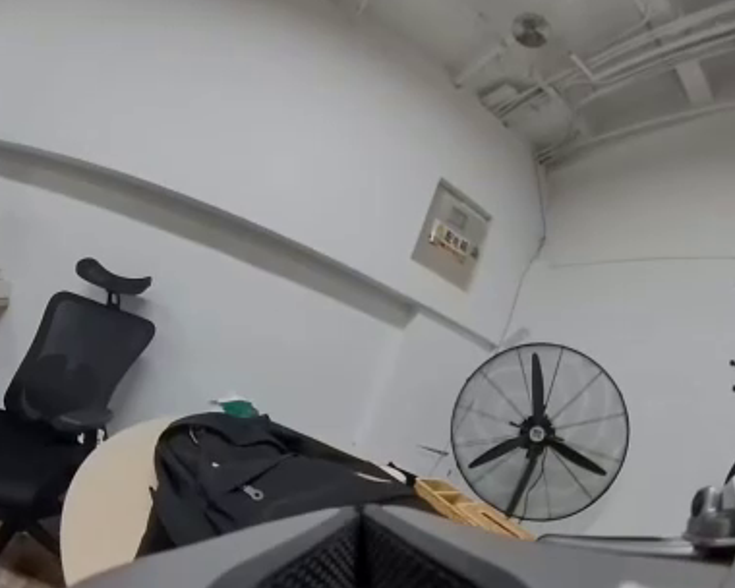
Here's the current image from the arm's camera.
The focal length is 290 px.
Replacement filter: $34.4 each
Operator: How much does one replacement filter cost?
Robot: One replacement filter costs $34.4.
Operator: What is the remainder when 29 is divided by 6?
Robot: The remainder is 5.
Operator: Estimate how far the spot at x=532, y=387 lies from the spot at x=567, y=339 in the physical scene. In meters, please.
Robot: Roughly 0.63 m in a straight line.
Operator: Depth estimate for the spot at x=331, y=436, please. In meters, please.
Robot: Looks like 1.49 m.
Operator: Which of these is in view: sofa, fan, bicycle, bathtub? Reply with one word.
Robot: Fan
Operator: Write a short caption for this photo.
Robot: A tilted view of a white-walled room with a black office chair, dark fabric on a round table and a large fan.
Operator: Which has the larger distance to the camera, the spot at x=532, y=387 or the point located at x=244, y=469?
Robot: It would be the spot at x=532, y=387.
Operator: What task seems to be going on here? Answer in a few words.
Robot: No clear task is visible
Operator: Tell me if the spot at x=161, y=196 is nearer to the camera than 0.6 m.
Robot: no
